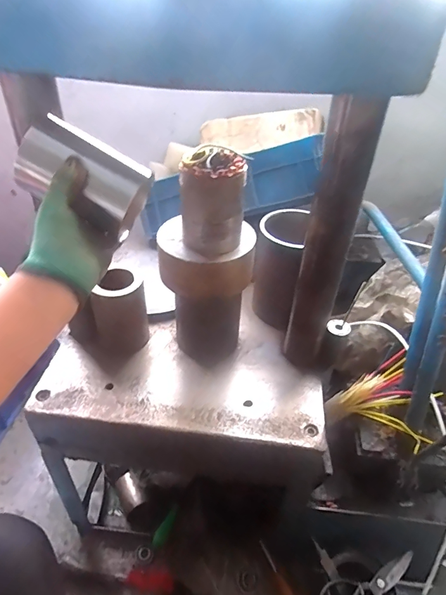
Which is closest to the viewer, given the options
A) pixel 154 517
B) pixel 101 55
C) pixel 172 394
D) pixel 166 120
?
pixel 101 55

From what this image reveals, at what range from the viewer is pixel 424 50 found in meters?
0.401

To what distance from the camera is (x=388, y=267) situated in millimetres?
877

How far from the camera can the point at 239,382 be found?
2.198ft

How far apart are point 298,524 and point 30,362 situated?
0.689m

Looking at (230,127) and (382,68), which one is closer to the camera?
(382,68)

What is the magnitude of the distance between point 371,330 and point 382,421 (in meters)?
0.190

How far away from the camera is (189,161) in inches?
20.40

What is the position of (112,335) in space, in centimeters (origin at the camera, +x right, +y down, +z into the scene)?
(-19.6, 6.7, 71.6)

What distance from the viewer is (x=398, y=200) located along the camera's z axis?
3.550 ft

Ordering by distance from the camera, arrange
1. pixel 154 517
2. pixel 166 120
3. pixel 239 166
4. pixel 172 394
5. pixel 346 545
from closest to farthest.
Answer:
pixel 239 166, pixel 172 394, pixel 346 545, pixel 154 517, pixel 166 120

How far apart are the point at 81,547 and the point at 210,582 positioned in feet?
0.920

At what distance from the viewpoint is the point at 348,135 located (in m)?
0.465

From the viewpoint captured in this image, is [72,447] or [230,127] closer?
[72,447]

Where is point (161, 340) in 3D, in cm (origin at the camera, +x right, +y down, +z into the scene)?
(-11.1, 7.7, 72.9)

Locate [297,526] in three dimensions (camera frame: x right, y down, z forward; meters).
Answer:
(0.154, 0.473, 0.835)

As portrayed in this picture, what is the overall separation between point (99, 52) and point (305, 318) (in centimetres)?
45.2

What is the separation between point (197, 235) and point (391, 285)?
1.616 feet

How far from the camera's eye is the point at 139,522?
33.83 inches

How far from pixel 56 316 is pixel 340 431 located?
21.88 inches

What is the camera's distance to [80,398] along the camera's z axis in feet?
2.070

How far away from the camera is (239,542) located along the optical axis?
2.761 ft

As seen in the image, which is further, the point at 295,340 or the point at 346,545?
the point at 346,545
